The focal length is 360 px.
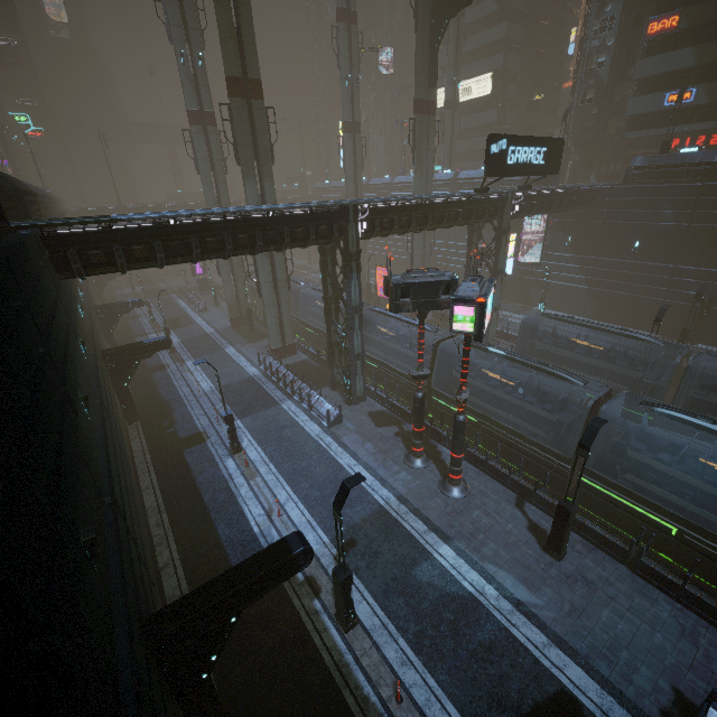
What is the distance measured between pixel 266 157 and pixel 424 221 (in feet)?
39.4

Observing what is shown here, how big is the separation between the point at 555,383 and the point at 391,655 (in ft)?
56.3

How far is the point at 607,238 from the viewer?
32.5 meters

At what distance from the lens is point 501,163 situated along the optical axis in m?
19.9

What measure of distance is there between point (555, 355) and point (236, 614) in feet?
75.9

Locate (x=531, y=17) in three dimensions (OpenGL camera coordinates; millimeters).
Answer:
(22466, 44277, -46531)

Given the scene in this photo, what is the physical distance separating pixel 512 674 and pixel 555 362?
18.1 metres

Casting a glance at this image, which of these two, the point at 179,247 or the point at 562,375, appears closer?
the point at 179,247

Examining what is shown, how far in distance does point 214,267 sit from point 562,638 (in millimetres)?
81191

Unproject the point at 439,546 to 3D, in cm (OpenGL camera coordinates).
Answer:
(315, -728, -1391)

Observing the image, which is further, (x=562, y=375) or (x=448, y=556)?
(x=562, y=375)

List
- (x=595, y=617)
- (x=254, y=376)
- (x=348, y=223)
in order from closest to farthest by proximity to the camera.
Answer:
(x=595, y=617), (x=348, y=223), (x=254, y=376)

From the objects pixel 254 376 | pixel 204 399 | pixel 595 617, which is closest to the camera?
pixel 595 617

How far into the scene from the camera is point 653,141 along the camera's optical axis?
37375 mm

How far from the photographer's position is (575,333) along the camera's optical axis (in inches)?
1276

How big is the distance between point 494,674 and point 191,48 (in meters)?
42.3

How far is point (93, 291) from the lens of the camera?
136ft

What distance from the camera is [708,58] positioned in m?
30.8

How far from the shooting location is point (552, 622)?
37.2 ft

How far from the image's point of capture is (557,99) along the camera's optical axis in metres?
54.8

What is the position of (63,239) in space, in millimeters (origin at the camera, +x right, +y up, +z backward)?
(-9785, 3955, -11883)

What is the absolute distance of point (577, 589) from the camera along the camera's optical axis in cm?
1220

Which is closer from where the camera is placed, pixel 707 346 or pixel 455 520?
pixel 455 520
